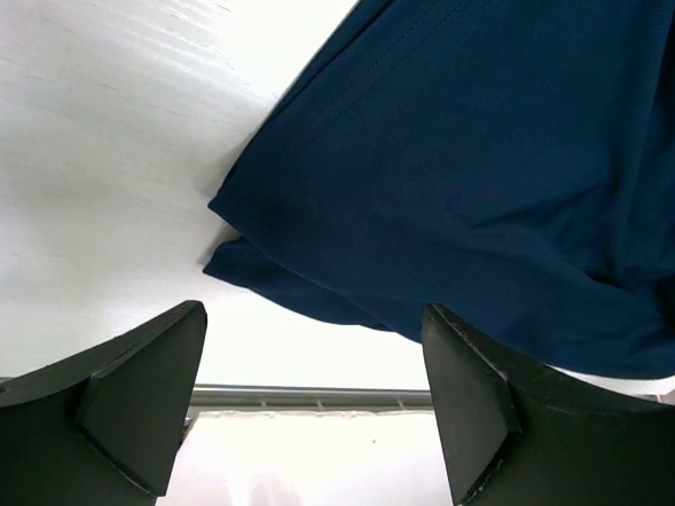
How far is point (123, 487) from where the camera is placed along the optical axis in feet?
0.299

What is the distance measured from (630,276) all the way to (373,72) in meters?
0.295

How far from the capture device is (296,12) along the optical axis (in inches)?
6.52

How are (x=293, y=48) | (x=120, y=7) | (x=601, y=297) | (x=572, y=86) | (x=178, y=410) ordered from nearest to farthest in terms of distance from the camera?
(x=178, y=410) → (x=120, y=7) → (x=293, y=48) → (x=572, y=86) → (x=601, y=297)

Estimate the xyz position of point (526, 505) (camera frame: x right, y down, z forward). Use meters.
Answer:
(0.031, 0.041, 0.073)

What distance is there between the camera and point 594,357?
40.1 centimetres

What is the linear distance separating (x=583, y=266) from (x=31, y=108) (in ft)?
1.135

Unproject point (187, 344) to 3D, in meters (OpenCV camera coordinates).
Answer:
(-0.045, 0.027, 0.132)

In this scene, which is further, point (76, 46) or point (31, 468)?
point (76, 46)

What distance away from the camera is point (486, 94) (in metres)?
0.211

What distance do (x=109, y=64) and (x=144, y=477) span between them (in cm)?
13.6

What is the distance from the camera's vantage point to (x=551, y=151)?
248 millimetres

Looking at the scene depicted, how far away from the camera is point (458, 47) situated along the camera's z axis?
19.2 cm

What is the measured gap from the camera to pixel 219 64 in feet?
0.555

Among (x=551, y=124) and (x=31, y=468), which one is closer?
(x=31, y=468)

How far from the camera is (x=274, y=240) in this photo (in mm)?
222
